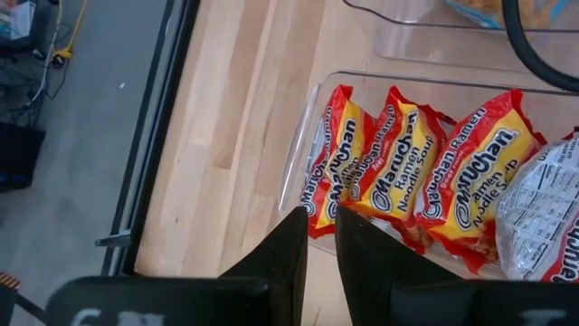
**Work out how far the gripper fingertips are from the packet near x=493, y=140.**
0.181 m.

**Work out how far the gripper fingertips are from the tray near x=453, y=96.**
0.279 m.

